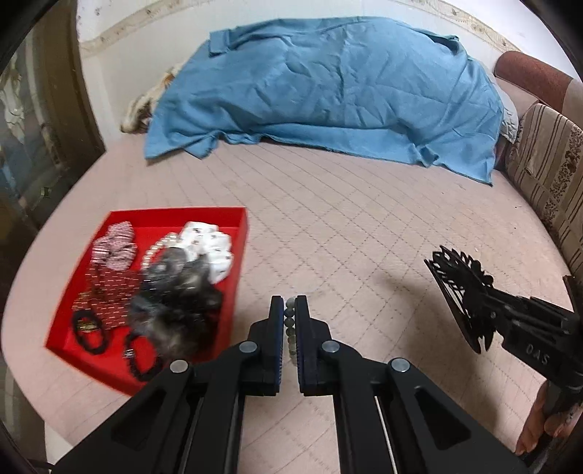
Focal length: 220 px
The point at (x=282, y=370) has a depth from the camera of 180 millimeters.
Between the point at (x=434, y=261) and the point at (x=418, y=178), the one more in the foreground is the point at (x=434, y=261).
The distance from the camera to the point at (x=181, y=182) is 379 millimeters.
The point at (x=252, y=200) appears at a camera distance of 341 millimeters.
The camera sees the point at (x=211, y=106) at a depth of 440 millimeters.
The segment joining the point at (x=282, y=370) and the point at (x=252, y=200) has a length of 249 millimeters.
